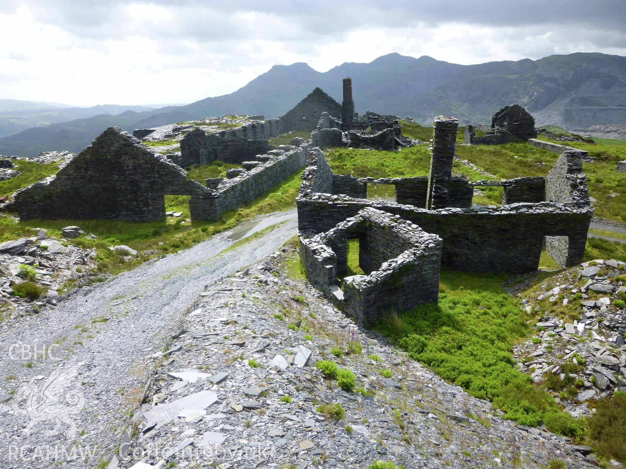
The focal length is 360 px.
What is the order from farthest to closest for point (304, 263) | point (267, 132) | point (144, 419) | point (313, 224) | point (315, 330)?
point (267, 132) > point (313, 224) > point (304, 263) > point (315, 330) > point (144, 419)

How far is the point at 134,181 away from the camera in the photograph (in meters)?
24.9

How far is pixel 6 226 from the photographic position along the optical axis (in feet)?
78.3

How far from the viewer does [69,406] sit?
8.49 m

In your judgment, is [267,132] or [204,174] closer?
[204,174]

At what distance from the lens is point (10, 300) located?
13.1 metres

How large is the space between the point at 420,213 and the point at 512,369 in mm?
8555

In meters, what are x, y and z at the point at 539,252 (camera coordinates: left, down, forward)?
(-10.47, 0.84, 16.80)

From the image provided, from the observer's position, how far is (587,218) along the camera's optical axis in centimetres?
1645

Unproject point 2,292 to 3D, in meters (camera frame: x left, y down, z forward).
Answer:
(11.32, 2.12, 13.23)

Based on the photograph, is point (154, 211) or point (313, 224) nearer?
point (313, 224)

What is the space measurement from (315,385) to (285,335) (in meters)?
2.25

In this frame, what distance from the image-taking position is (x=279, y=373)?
825cm

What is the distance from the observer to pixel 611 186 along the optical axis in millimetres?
31969

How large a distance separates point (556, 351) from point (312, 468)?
29.3 ft

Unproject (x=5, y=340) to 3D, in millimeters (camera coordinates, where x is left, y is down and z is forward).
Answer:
(9536, 3300, 11258)

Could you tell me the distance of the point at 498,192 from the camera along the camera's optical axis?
30.6m

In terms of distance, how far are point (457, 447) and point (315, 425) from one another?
3269 mm

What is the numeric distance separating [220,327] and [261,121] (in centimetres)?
5602

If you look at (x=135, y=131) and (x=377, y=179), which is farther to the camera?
(x=135, y=131)

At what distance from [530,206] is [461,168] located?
953 inches

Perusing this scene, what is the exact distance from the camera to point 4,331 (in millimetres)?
11703

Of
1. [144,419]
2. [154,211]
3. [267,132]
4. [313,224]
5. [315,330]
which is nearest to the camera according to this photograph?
[144,419]
